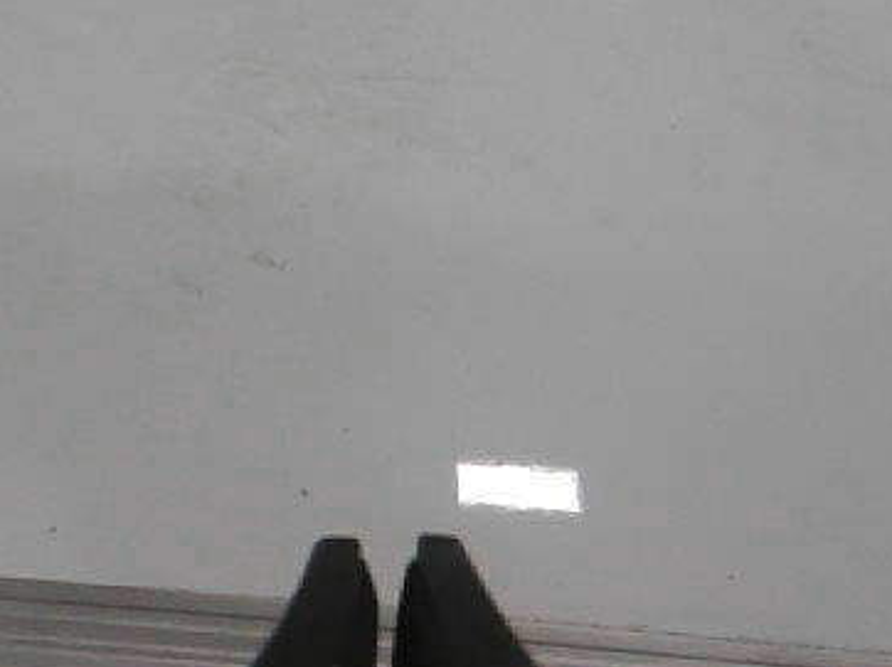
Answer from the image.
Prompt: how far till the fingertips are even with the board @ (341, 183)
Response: 0.077 metres

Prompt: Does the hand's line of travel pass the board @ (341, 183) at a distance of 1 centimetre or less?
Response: No

